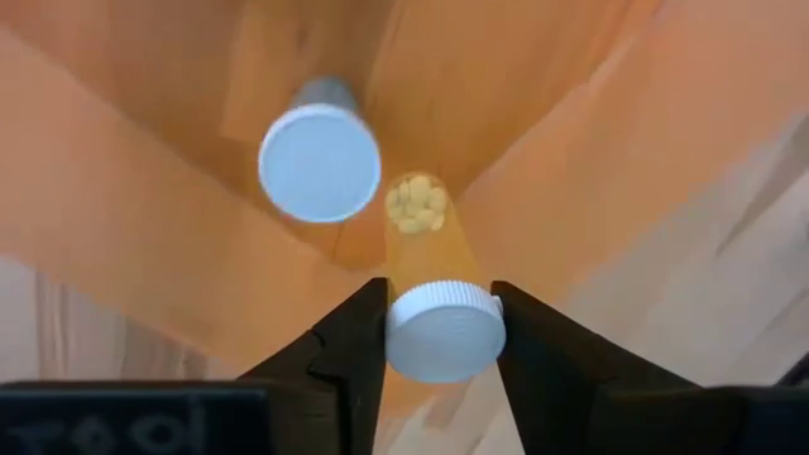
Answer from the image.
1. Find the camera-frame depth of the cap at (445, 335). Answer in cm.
8.6
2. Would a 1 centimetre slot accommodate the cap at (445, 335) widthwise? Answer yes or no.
no
